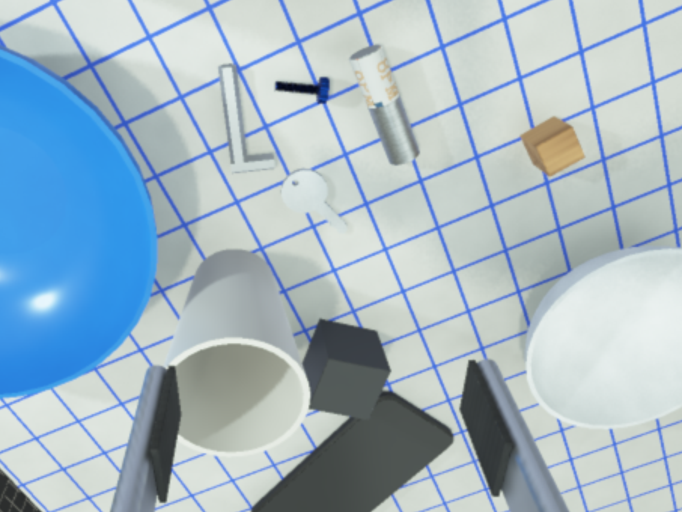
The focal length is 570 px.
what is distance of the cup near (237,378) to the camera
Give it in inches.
Roughly 13.1 in
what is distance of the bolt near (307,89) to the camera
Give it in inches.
Roughly 11.8 in
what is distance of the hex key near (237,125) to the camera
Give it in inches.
Roughly 12.0 in
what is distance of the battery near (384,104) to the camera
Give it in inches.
Roughly 12.0 in
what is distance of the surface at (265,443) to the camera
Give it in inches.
Roughly 11.7 in
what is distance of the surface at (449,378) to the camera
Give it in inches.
Roughly 17.0 in
